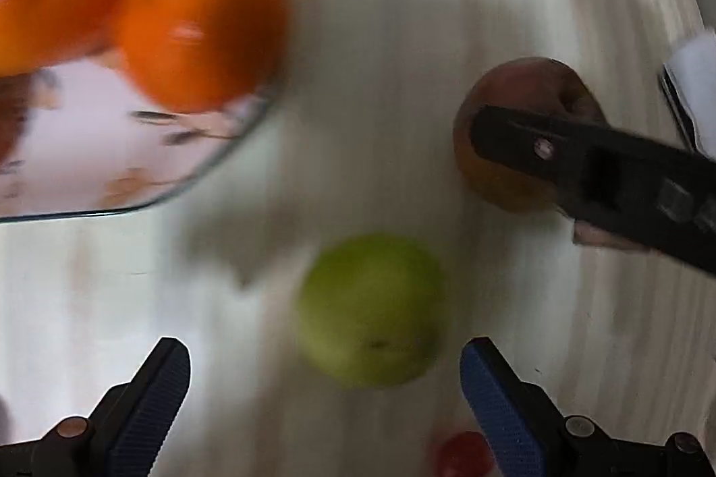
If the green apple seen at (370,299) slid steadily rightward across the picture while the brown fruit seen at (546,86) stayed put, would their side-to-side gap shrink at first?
Yes.
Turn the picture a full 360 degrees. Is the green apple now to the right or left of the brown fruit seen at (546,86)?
Left.
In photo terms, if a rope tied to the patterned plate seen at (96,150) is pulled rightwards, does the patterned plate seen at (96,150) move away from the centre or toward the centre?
Toward the centre.
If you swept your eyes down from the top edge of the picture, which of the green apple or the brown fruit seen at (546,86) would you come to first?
The brown fruit.
